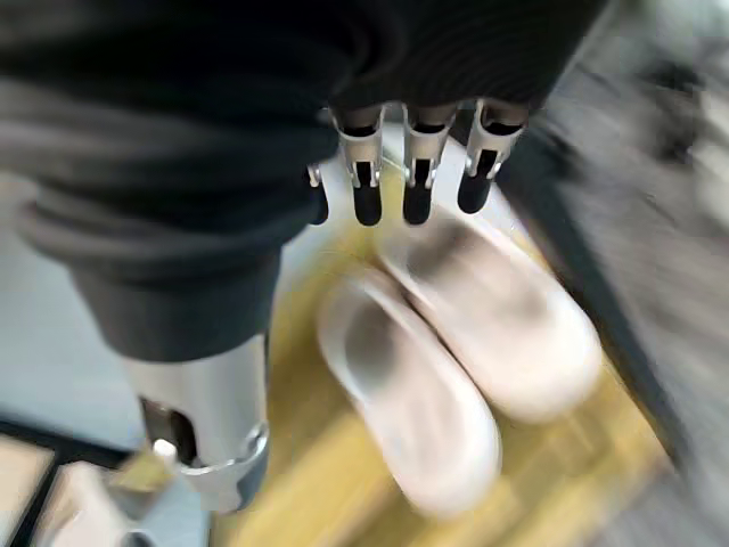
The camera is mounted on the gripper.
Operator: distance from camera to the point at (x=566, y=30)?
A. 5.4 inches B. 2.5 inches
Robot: B.
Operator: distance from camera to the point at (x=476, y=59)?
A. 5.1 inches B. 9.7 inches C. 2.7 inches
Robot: C.
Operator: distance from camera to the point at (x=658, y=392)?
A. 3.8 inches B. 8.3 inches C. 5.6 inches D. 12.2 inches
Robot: D.
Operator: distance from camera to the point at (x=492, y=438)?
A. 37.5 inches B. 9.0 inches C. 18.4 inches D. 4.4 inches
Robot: B.
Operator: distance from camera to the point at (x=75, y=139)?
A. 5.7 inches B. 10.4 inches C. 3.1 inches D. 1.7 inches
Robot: D.
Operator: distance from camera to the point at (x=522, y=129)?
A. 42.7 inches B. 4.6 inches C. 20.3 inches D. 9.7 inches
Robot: B.
